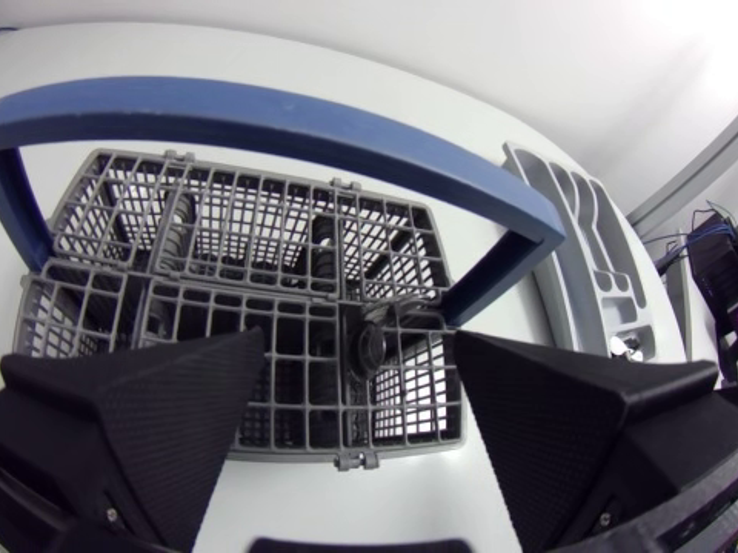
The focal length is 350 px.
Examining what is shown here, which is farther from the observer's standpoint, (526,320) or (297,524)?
(526,320)

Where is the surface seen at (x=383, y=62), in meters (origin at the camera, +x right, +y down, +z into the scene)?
(0.030, -0.397, 0.560)

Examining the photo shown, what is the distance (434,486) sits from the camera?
25.4 cm

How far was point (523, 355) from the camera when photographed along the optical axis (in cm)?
7.5

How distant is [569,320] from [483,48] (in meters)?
0.515

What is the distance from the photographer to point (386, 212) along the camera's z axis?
0.205 metres

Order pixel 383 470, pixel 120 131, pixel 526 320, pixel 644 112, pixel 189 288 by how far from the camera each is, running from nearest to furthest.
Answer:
1. pixel 120 131
2. pixel 189 288
3. pixel 383 470
4. pixel 526 320
5. pixel 644 112

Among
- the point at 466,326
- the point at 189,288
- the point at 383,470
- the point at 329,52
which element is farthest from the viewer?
the point at 329,52

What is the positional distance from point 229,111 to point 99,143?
34.3 centimetres

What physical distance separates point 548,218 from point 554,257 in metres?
0.311

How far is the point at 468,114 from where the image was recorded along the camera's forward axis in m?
0.564

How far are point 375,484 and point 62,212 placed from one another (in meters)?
0.277

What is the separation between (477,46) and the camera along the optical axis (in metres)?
0.529

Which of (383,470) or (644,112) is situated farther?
(644,112)

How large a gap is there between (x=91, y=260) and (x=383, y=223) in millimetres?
157

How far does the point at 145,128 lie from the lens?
59mm

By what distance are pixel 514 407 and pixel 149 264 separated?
0.153 m

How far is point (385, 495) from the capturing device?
0.779 ft

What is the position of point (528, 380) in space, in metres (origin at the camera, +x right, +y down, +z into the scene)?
(0.036, 0.024, 0.072)

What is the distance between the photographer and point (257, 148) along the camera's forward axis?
0.070 metres

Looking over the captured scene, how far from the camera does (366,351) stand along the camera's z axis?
0.154 metres

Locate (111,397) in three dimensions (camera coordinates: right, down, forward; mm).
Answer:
(-40, 20, 41)

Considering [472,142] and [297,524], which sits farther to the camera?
[472,142]
